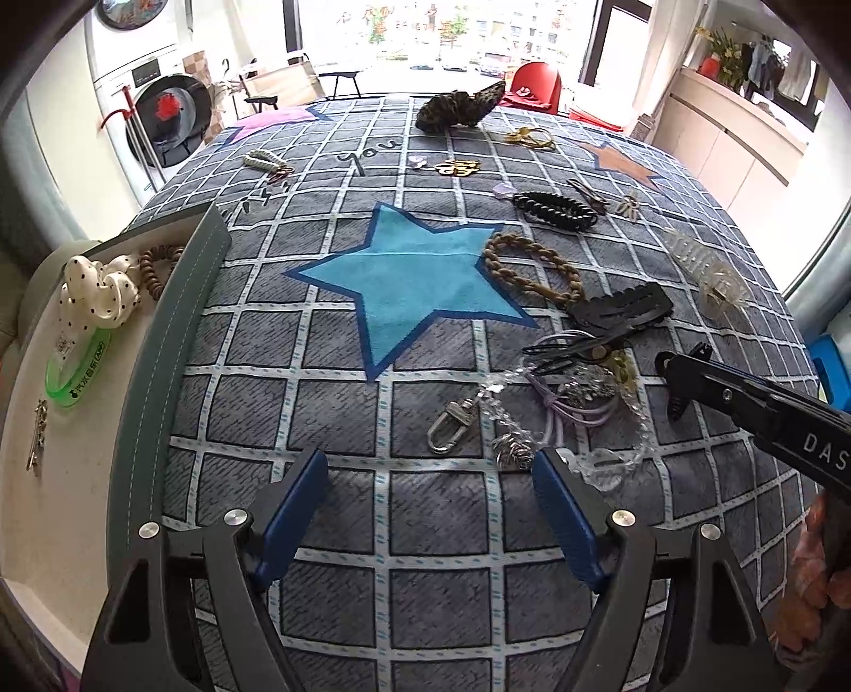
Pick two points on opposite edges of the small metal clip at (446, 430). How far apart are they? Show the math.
True size ~ 2.7 cm
Edges: (432, 450), (471, 399)
Size in pixels = sqrt((471 - 432)**2 + (450 - 399)**2) = 64 px
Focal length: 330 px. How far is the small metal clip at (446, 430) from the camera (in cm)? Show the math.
Depth = focal length * true size / size in pixels = 330 * 2.7 / 64 = 13.9 cm
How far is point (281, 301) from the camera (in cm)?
16.3
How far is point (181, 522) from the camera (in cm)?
10.2
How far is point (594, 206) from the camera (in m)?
0.229
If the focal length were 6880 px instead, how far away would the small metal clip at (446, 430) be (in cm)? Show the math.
Depth = focal length * true size / size in pixels = 6880 * 2.7 / 64 = 290.2 cm
